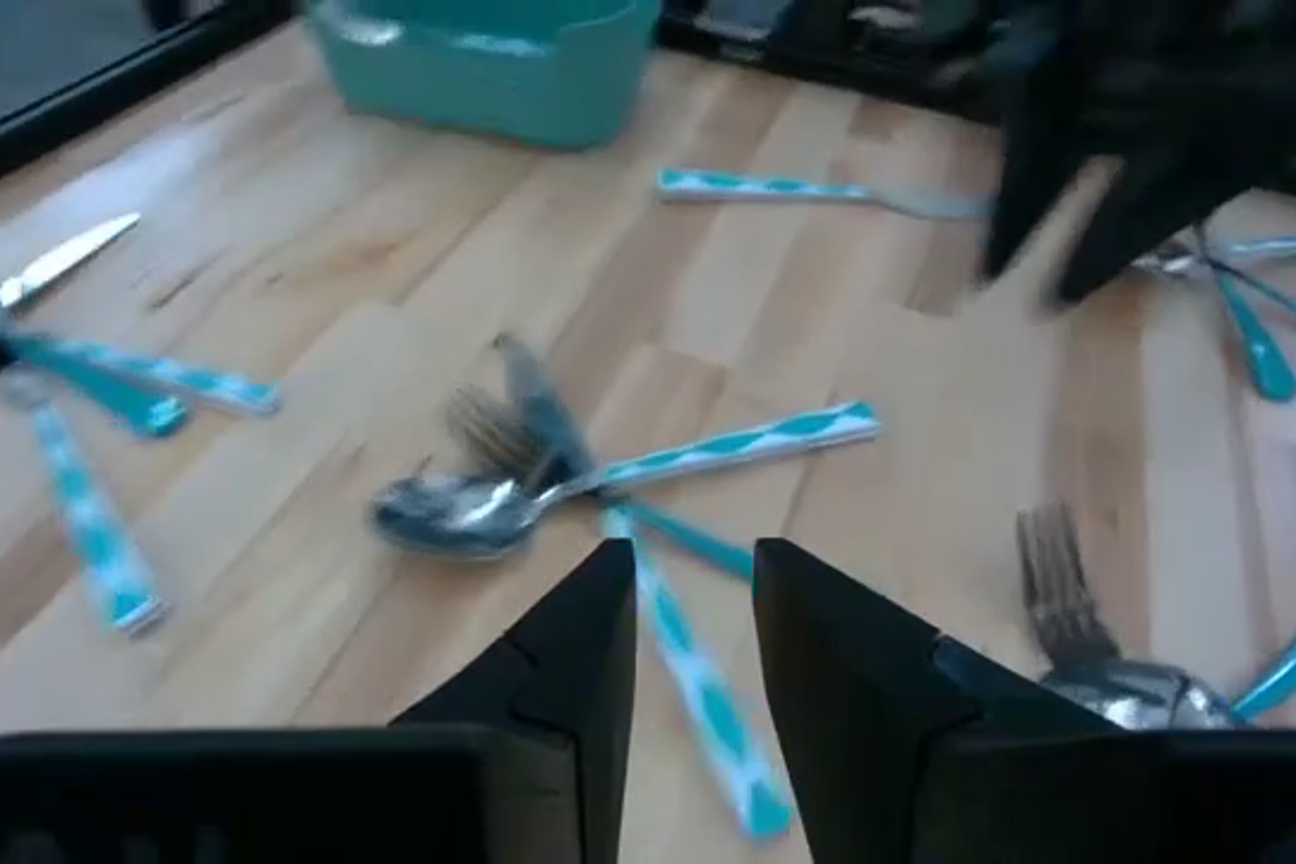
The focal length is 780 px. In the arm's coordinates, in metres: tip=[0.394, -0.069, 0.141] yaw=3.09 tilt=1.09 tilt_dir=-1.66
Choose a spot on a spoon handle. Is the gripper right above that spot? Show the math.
Spoon handle: at (812, 430)
Going straight down, the gripper lands at: (621, 855)
Error right in the image ~ 0.075 m
Error up in the image ~ 0.154 m
Image right, in the arm's axes = (cos(yaw), sin(yaw)) = (cos(3.09), sin(3.09)) = (-0.999, 0.052)
Image up, in the arm's axes = (-sin(yaw), cos(yaw)) = (-0.052, -0.999)
Move = error right * image right + error up * image up = 0.075 * (-0.999, 0.052) + 0.154 * (-0.052, -0.999) = (-0.083, -0.150) m
New position = tip + move = (0.394, -0.069) + (-0.083, -0.150) = (0.311, -0.219) m
Distance to move = sqrt((-0.083)**2 + (-0.150)**2) = 0.171 m
Lined up (within 0.02 m)? 0.171 >= 0.02, so no
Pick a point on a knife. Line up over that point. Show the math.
Knife: at (742, 769)
Going straight down, the gripper lands at: (621, 855)
Error right in the image ~ 0.035 m
Error up in the image ~ 0.022 m
Image right, in the arm's axes = (cos(yaw), sin(yaw)) = (cos(3.09), sin(3.09)) = (-0.999, 0.052)
Image up, in the arm's axes = (-sin(yaw), cos(yaw)) = (-0.052, -0.999)
Move = error right * image right + error up * image up = 0.035 * (-0.999, 0.052) + 0.022 * (-0.052, -0.999) = (-0.036, -0.020) m
New position = tip + move = (0.394, -0.069) + (-0.036, -0.020) = (0.358, -0.089) m
Distance to move = sqrt((-0.036)**2 + (-0.020)**2) = 0.041 m
Lined up before the move (within 0.02 m)? 0.041 >= 0.02, so no
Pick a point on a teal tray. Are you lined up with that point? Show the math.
Teal tray: at (507, 68)
Going straight down, the gripper lands at: (621, 855)
Error right in the image ~ -0.069 m
Error up in the image ~ 0.376 m
Image right, in the arm's axes = (cos(yaw), sin(yaw)) = (cos(3.09), sin(3.09)) = (-0.999, 0.052)
Image up, in the arm's axes = (-sin(yaw), cos(yaw)) = (-0.052, -0.999)
Move = error right * image right + error up * image up = -0.069 * (-0.999, 0.052) + 0.376 * (-0.052, -0.999) = (0.049, -0.379) m
New position = tip + move = (0.394, -0.069) + (0.049, -0.379) = (0.443, -0.448) m
Distance to move = sqrt(0.049**2 + (-0.379)**2) = 0.382 m
Lined up (within 0.02 m)? 0.382 >= 0.02, so no
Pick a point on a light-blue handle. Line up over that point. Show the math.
Light-blue handle: at (250, 397)
Going straight down, the gripper lands at: (621, 855)
Error right in the image ~ -0.153 m
Error up in the image ~ 0.164 m
Image right, in the arm's axes = (cos(yaw), sin(yaw)) = (cos(3.09), sin(3.09)) = (-0.999, 0.052)
Image up, in the arm's axes = (-sin(yaw), cos(yaw)) = (-0.052, -0.999)
Move = error right * image right + error up * image up = -0.153 * (-0.999, 0.052) + 0.164 * (-0.052, -0.999) = (0.144, -0.172) m
New position = tip + move = (0.394, -0.069) + (0.144, -0.172) = (0.538, -0.241) m
Distance to move = sqrt(0.144**2 + (-0.172)**2) = 0.224 m
Lined up before the move (within 0.02 m)? 0.224 >= 0.02, so no
